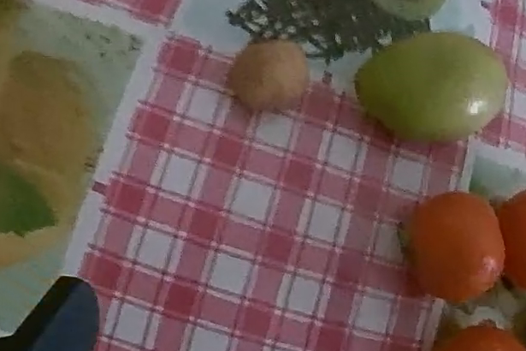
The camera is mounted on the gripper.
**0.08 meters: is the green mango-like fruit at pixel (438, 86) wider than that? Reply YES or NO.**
NO

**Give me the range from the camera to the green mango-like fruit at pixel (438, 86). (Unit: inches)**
About 6.5 inches

